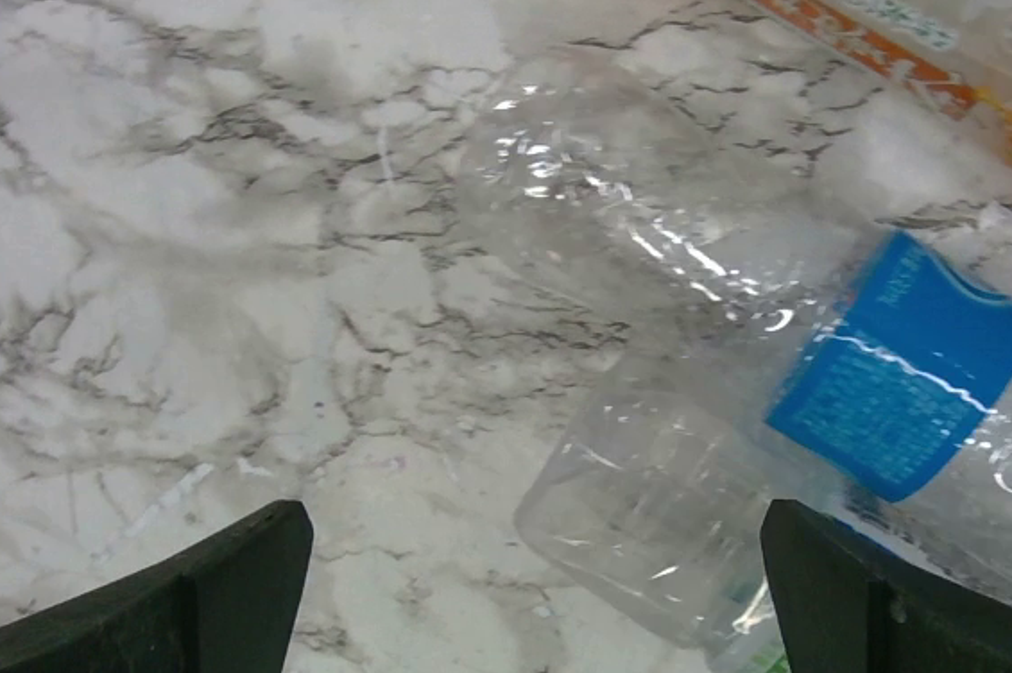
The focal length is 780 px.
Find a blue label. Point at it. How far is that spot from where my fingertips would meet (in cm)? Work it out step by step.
Where the fingertips would meet: at (530, 516), depth ≈ 14.9 cm
Blue label: at (900, 378), depth ≈ 17.6 cm
Forward = object depth − fingertip depth = 17.6 − 14.9 = 2.7 cm
Right of the fingertips ≈ 8.3 cm
Down from the fingertips ≈ -2.8 cm
Straight-line distance = √(forward² + right² + down²) = √(2.7² + 8.3² + (-2.8)²) = 9.2 cm
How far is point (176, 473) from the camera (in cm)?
32.4
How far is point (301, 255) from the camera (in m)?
0.287
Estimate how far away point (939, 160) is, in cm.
22.2
